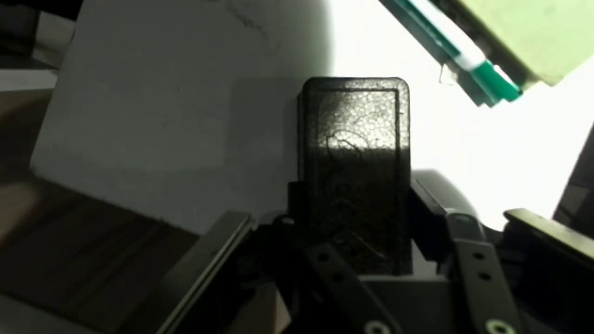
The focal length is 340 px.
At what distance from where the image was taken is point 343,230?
14.5 centimetres

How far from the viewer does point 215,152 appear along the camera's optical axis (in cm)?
21.0

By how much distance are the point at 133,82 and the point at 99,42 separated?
31 mm

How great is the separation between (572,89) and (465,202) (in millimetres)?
83

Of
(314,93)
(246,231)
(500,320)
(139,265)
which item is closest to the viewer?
(500,320)

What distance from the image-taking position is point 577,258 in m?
0.101

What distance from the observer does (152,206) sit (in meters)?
0.216

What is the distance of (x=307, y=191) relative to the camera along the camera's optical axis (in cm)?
14.9

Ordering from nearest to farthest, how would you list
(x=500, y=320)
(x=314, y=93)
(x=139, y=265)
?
(x=500, y=320) < (x=314, y=93) < (x=139, y=265)

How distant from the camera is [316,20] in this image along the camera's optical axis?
19.3 cm

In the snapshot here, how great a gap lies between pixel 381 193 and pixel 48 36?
5.033 feet

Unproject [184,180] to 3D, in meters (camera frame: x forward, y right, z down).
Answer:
(0.212, -0.070, 0.008)

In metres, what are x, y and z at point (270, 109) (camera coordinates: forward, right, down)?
(0.203, -0.016, -0.035)

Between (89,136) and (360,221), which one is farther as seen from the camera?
(89,136)

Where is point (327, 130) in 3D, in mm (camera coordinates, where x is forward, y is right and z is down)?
(155, 14, -17)

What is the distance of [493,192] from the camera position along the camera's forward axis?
198 mm

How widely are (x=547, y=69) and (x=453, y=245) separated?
11.8 cm

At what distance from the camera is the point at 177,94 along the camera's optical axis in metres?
0.207

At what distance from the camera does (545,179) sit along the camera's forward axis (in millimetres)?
194

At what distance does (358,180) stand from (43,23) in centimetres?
154.8

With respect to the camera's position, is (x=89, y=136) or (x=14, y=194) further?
(x=14, y=194)

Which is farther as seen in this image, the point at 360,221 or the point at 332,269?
the point at 360,221

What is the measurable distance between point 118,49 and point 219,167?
9.3cm
